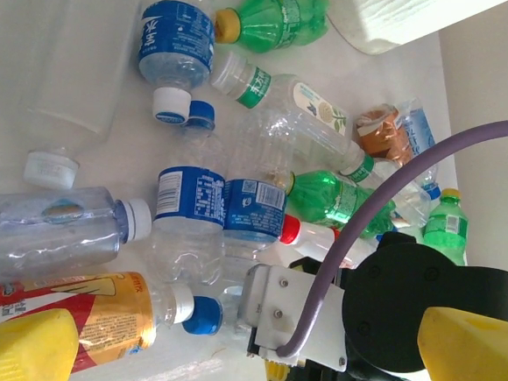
Tell me the sideways offset of the blue label at (177, 27) relative to the end effector.
A: right by 0.054m B: left by 0.054m
=> B
In this picture, the green bottle at (278, 19) is left of the gripper or right?
A: left B: right
=> B
Which way, up or down in the wrist camera picture, should the jaws move so they point straight at the green bottle at (278, 19)?
A: up B: down
=> A
Is the gripper going to be short of the blue label at (177, 27) even after moving 0.5m in the direction it points?
A: No B: Yes
=> A
